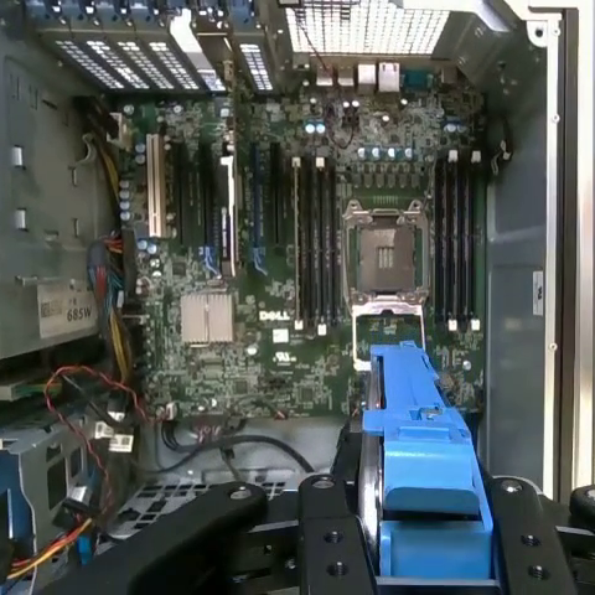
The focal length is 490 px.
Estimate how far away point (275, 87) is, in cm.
41.4
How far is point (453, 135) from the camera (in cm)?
44.0
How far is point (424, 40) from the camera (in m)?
0.366
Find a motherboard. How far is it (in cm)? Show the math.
Position in the image: (304, 248)
Edge pixels: (131, 252), (483, 239)
Apparent size = sqrt((483 - 131)**2 + (252 - 239)**2) = 352 px
Actual size ~ 31.3 cm
Depth = focal length * actual size / apparent size = 490 * 31.3 / 352 = 43.6 cm
